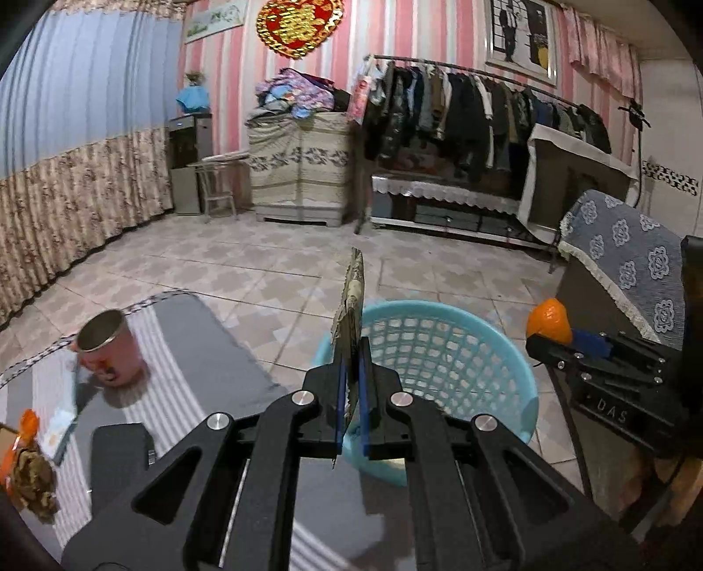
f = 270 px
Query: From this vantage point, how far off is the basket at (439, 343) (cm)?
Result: 37.1 cm.
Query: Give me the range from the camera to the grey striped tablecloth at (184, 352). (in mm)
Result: 276 mm.
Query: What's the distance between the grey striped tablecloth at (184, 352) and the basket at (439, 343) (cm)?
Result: 34.2 cm.
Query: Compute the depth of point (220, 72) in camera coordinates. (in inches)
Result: 73.0 in.
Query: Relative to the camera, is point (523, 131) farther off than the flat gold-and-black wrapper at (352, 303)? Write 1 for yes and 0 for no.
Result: 1
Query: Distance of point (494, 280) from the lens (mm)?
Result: 1439 mm.
